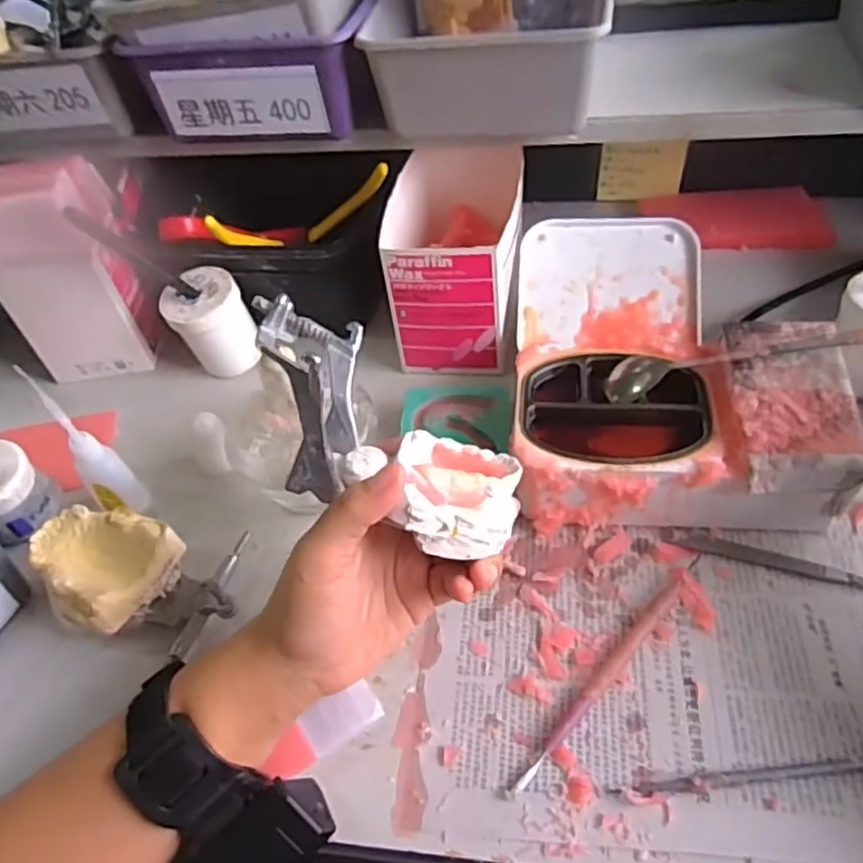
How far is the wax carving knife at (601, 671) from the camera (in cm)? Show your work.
Edge pixels: (687, 566), (510, 797)
True span across the view ≈ 15.2 cm
Span in the image = √((687 - 510)² + (797 - 566)²) = 291 px
Focal length ≈ 670 px
Depth = focal length · true span / span in the image = 670 · 15.2 / 291 = 35.0 cm
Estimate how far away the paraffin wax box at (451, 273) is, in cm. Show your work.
Edge pixels: (451, 146), (451, 373)
True span across the view ≈ 17.6 cm
Span in the image = 373 - 146 = 227 px
Depth = focal length · true span / span in the image = 670 · 17.6 / 227 = 51.9 cm
